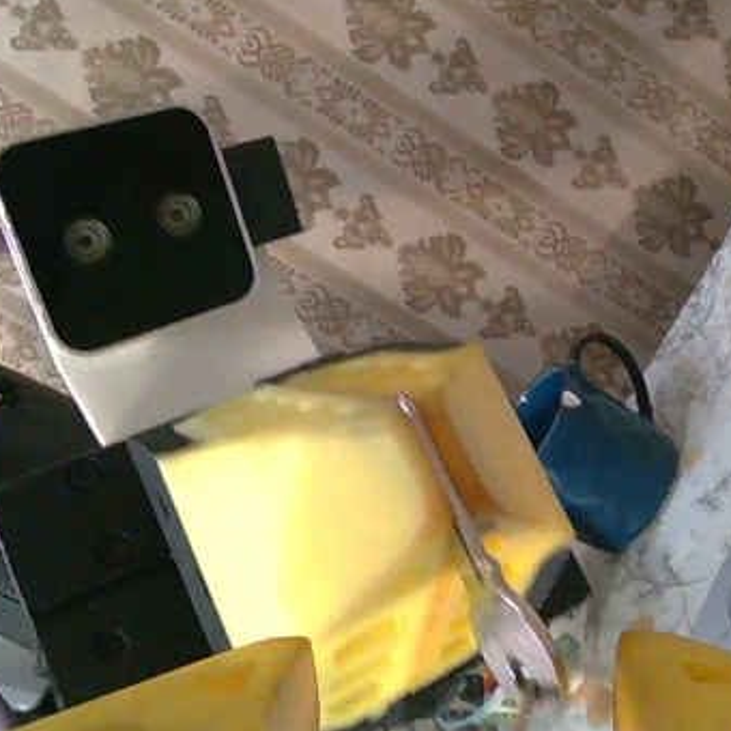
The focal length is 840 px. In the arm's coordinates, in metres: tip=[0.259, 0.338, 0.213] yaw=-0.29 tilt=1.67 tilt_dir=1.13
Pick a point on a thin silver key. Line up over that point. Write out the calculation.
Thin silver key: pixel (489, 562)
Where the gripper would land: (466, 676)
Offset right in the picture ≈ 0.008 m
Offset up in the picture ≈ 0.012 m
Picture right, in the arm's axes = (cos(yaw), sin(yaw)) = (cos(-0.29), sin(-0.29)) = (0.958, -0.286)
Picture up, in the arm's axes = (-sin(yaw), cos(yaw)) = (0.286, 0.958)
Move = offset right × picture right + offset up × picture up = 0.008 × (0.958, -0.286) + 0.012 × (0.286, 0.958) = (0.011, 0.009) m
Goal = tip + move = (0.259, 0.338) + (0.011, 0.009) = (0.270, 0.347) m
Length of the move = √(0.011² + 0.009²) = 0.014 m
Lined up before moving (within 0.02 m)? 0.014 < 0.02, so yes
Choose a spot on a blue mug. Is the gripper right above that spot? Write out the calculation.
Blue mug: pixel (592, 459)
Where the gripper would land: (466, 676)
Offset right in the picture ≈ -0.055 m (as if seen from straight overhead; perspective puts the point's pixel right of the landing spot)
Offset up in the picture ≈ 0.356 m
Picture right, in the arm's axes = (cos(yaw), sin(yaw)) = (cos(-0.29), sin(-0.29)) = (0.958, -0.286)
Picture up, in the arm's axes = (-sin(yaw), cos(yaw)) = (0.286, 0.958)
Move = offset right × picture right + offset up × picture up = -0.055 × (0.958, -0.286) + 0.356 × (0.286, 0.958) = (0.049, 0.357) m
Goal = tip + move = (0.259, 0.338) + (0.049, 0.357) = (0.308, 0.695) m
Length of the move = √(0.049² + 0.357²) = 0.360 m
Lined up (within 0.02 m)? 0.360 ≥ 0.02, so no
